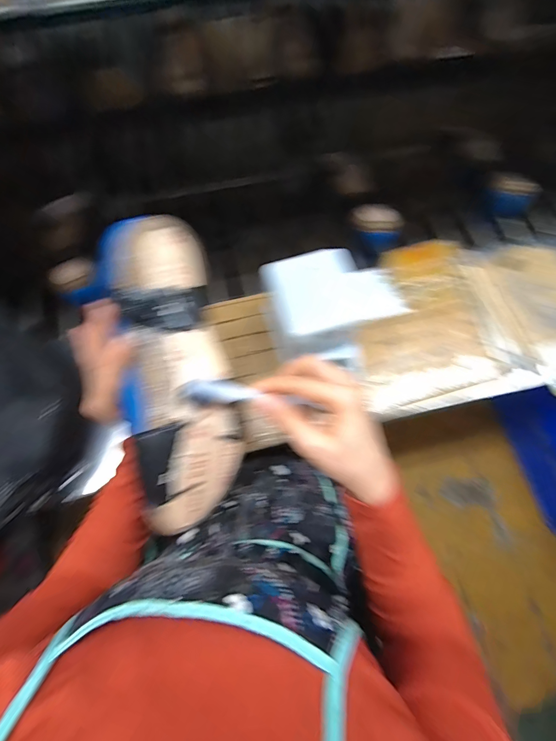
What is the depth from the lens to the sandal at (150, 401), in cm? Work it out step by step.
Edges: (119, 221), (216, 507)
Actual size parallel to the image plane ≈ 23.5 cm
Size in pixels = √((216 - 119)² + (507 - 221)²) = 302 px
Focal length ≈ 330 px
Depth = focal length · actual size / size in pixels = 330 · 23.5 / 302 = 25.7 cm
